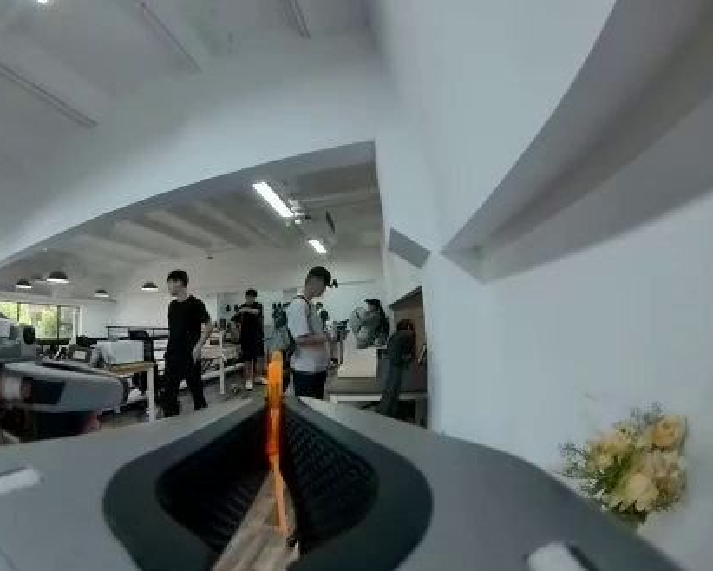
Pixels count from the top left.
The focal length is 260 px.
What depth would a depth sensor at the camera report for the rod at column 274, row 439? -> 0.10m.
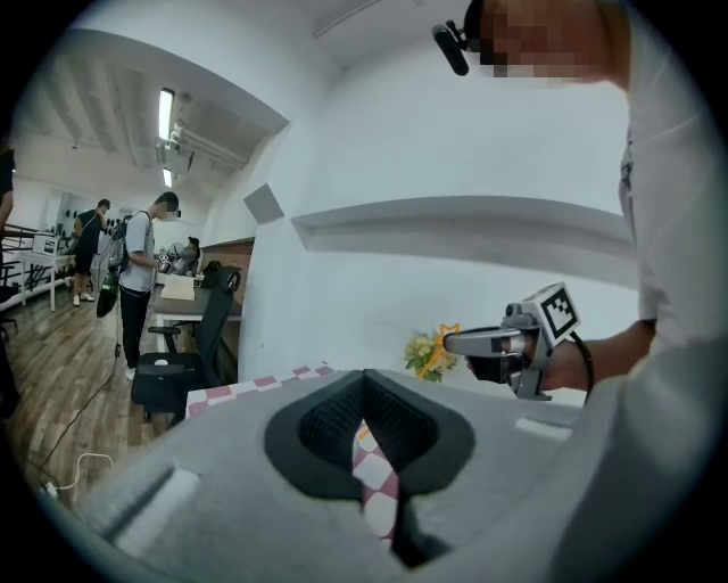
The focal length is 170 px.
What depth would a depth sensor at the camera report for the surface at column 415, row 296? -> 0.63m.
